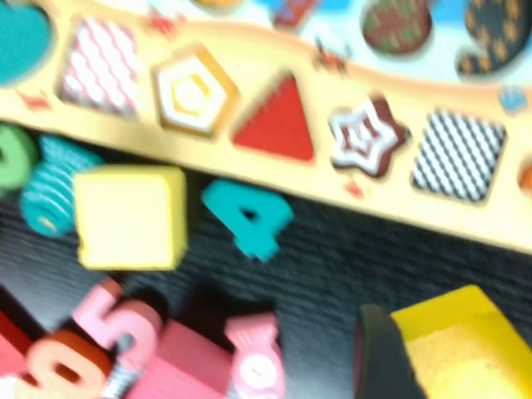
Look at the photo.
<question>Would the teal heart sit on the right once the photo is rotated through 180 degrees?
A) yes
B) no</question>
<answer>A</answer>
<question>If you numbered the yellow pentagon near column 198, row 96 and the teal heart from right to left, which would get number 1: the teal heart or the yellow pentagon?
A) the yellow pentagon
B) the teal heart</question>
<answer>A</answer>
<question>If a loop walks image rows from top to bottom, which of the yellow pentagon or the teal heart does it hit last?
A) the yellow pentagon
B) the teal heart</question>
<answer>A</answer>
